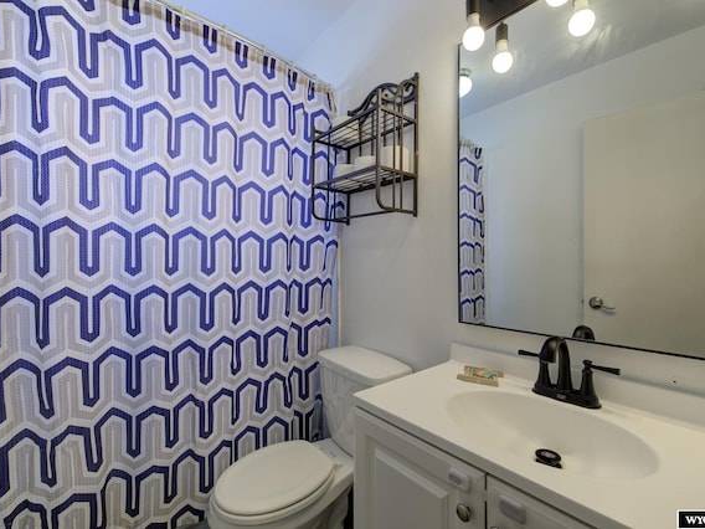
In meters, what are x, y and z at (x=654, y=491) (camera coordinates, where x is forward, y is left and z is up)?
(0.49, -0.49, -0.37)

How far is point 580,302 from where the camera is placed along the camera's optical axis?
35.0 inches

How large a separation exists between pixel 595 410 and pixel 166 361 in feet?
4.67

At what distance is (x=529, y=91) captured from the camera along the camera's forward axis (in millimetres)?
1018

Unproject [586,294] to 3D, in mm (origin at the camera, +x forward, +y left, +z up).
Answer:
(881, -669, -87)

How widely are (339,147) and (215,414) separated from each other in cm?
138

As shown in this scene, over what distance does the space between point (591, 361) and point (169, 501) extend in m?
1.58

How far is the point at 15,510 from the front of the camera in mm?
1029

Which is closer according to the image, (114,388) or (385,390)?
(385,390)

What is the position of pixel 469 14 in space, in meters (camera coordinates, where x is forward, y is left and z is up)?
(1.00, -0.38, 0.80)

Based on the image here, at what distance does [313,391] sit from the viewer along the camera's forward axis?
1.65 meters

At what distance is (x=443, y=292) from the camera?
1218mm

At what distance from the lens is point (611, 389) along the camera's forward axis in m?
0.81

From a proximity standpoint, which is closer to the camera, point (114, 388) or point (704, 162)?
point (704, 162)

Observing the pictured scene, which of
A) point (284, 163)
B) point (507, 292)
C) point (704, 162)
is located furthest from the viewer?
point (284, 163)

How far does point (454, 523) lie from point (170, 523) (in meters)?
1.22

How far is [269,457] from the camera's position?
4.18 feet

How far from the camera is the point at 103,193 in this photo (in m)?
1.17

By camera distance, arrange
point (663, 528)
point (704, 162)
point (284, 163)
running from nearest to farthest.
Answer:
point (663, 528) → point (704, 162) → point (284, 163)

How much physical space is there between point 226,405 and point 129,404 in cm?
35

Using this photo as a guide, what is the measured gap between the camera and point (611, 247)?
0.84 metres

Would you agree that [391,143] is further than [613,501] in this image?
Yes

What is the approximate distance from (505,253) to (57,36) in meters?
1.63
